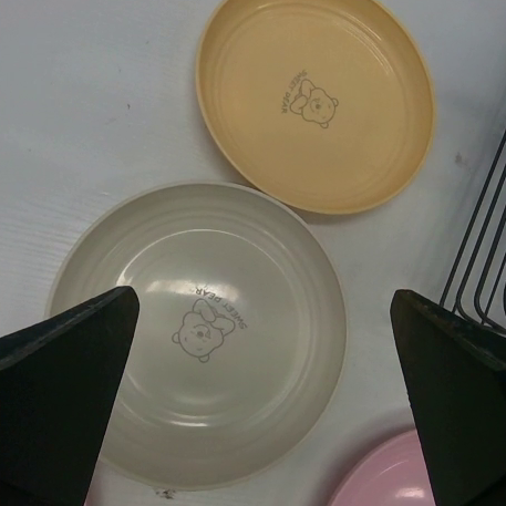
State the distance between the gripper fingertips and the bear @ (312, 102). Roughly is fine. Spell it out.
Two hundred forty-seven millimetres
Is the pink plate @ (389, 477) leftwards compared to the claw? (Y/N)
N
